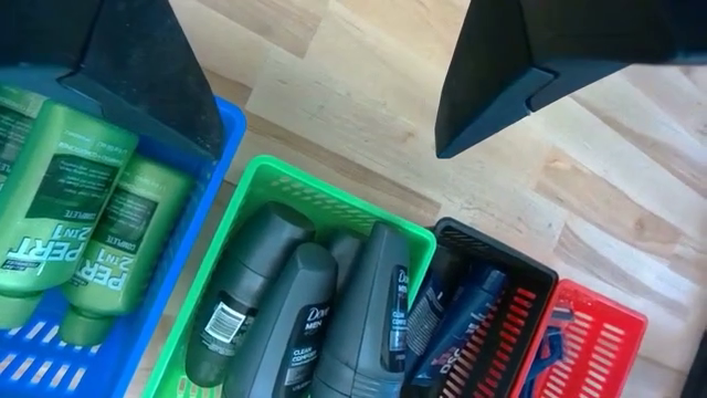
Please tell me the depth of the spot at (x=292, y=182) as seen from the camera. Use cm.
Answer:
About 19cm
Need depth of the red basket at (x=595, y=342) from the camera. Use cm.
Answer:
About 31cm
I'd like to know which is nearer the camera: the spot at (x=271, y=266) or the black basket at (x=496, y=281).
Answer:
The spot at (x=271, y=266)
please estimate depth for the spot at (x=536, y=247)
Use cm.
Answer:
About 31cm
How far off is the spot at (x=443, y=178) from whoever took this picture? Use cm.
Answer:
About 27cm
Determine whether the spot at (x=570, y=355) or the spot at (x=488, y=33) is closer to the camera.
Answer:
The spot at (x=488, y=33)
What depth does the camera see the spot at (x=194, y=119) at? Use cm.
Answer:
About 9cm
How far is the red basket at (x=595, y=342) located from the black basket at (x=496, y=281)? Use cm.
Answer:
About 14cm
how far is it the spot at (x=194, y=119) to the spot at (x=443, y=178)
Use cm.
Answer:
About 21cm
